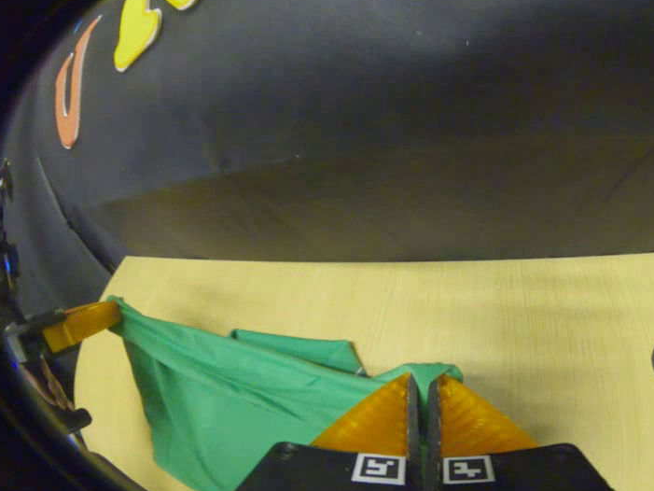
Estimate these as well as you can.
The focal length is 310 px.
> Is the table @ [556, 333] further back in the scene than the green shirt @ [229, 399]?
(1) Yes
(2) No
(2)
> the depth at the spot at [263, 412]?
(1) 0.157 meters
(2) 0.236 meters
(2)
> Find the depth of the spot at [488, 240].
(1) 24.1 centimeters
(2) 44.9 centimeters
(1)
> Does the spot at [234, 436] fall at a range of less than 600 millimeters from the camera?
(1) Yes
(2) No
(1)
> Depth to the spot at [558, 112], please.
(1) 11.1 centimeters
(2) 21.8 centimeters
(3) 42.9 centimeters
(1)
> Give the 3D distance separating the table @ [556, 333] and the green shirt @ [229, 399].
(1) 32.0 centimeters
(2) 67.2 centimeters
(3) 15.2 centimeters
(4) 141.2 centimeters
(1)
